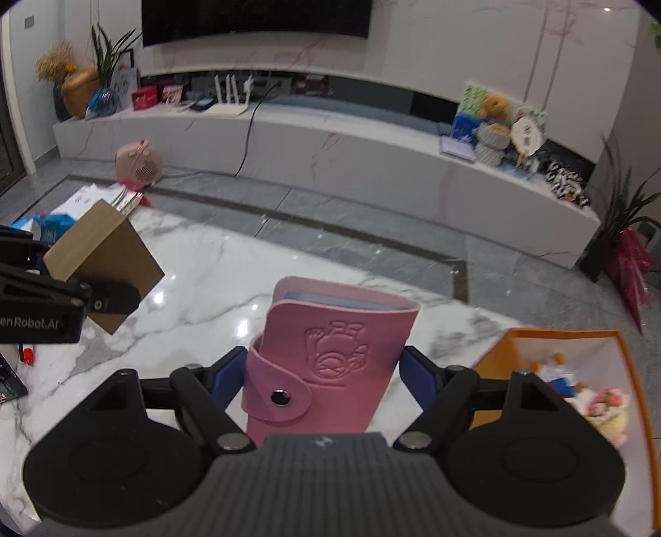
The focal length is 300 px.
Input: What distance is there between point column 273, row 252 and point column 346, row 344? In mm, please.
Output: About 357 mm apart.
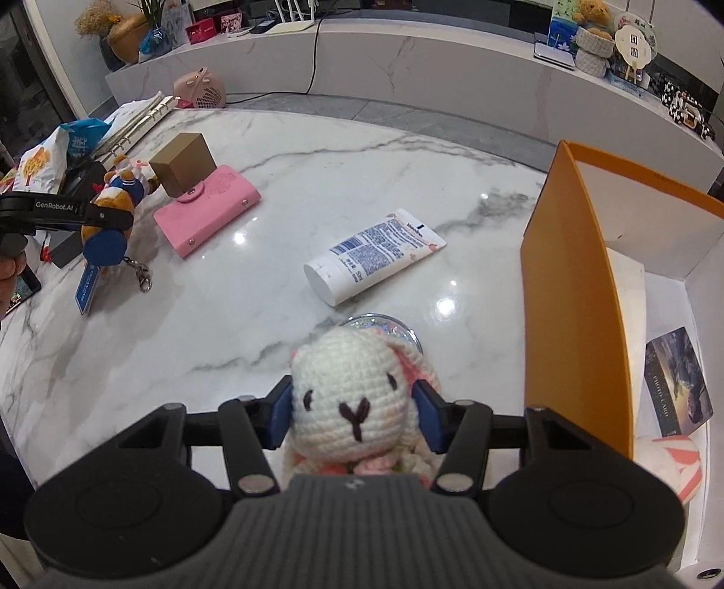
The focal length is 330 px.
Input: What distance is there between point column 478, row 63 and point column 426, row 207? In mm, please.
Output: About 945 mm apart.
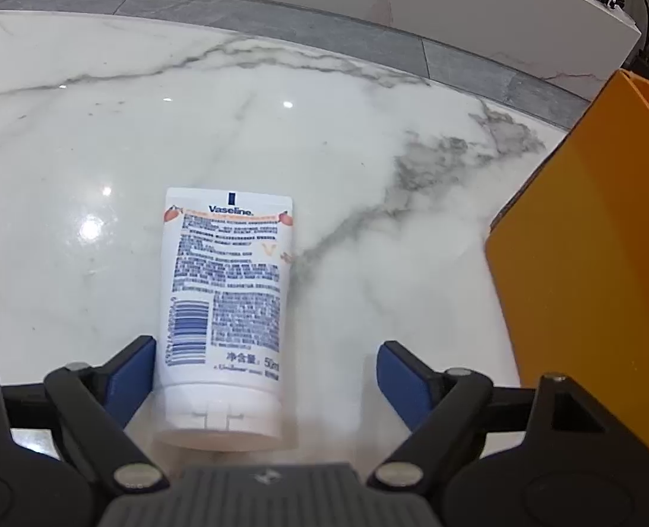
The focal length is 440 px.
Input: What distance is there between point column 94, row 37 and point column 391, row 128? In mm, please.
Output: About 197 mm apart.
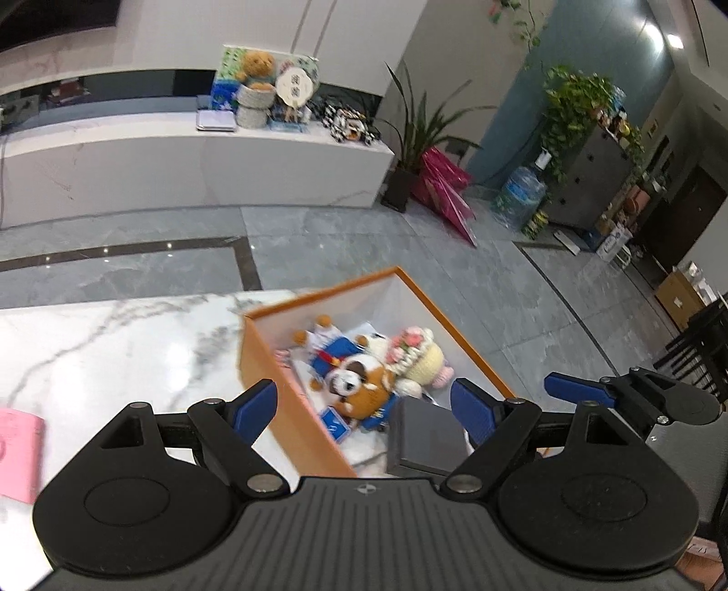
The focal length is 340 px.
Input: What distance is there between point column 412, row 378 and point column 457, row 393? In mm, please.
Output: About 236 mm apart.
